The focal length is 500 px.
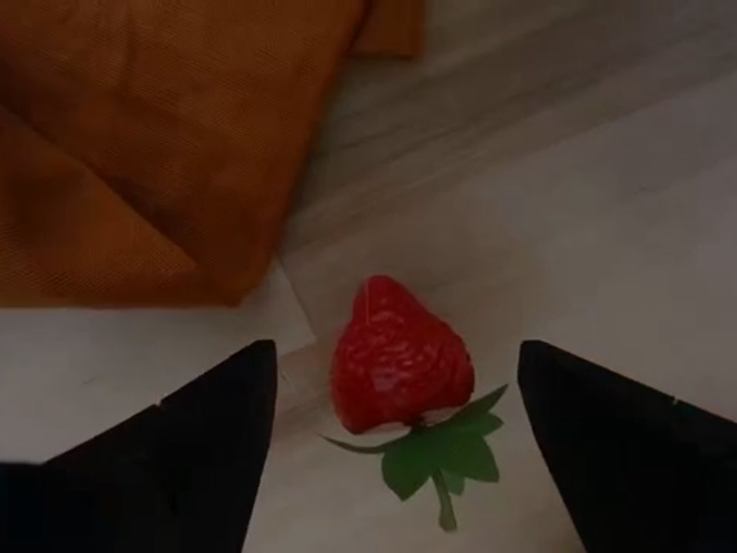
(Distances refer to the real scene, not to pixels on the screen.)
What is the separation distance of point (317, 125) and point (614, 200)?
0.075m

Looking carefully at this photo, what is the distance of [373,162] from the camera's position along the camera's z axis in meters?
0.116

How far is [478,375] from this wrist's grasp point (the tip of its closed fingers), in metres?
0.028

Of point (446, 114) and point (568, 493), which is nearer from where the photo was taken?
point (568, 493)

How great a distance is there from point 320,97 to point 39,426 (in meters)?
0.104

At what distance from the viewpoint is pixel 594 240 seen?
125 mm

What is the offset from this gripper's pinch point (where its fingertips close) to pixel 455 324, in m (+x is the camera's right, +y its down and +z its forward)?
(0.014, -0.008, 0.015)

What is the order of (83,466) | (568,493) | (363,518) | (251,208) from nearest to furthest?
(83,466)
(568,493)
(251,208)
(363,518)

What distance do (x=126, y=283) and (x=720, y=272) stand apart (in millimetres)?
143

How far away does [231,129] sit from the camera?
4.16 inches

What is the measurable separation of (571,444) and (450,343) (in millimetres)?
30

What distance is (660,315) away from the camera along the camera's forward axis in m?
0.130

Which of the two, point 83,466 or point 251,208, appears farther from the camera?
point 251,208

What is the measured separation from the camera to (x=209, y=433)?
69mm

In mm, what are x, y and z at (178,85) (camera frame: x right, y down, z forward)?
(-40, -40, 102)

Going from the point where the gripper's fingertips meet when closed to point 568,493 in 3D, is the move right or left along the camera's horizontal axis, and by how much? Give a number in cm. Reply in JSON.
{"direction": "right", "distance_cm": 2.8}

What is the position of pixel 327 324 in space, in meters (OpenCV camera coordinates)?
(-0.010, 0.012, 0.122)

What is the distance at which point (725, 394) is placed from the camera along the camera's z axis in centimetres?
13.6

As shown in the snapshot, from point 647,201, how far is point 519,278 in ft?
0.121

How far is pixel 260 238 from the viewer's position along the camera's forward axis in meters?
0.111

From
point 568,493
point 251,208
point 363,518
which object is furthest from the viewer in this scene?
point 363,518

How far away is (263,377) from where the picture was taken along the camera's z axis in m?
0.093

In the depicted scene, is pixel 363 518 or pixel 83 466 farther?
pixel 363 518

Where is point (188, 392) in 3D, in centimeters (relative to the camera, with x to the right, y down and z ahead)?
(-2.9, 1.9, 7.9)

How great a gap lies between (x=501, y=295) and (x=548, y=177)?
0.031 metres

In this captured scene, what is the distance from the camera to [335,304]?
0.397 feet

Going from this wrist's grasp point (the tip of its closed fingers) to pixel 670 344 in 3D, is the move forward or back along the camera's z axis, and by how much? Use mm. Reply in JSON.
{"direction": "forward", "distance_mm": 22}
